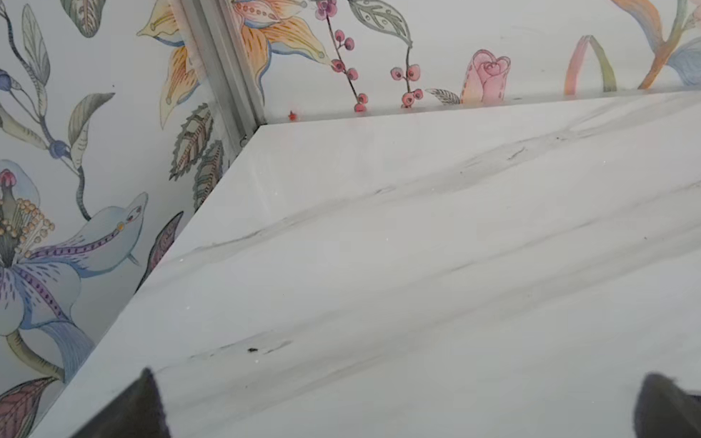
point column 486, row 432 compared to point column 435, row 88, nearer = point column 486, row 432
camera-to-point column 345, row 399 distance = 26.4 cm
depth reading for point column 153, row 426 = 10.3 cm
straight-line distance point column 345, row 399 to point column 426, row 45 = 34.5 cm
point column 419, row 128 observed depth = 44.8 cm
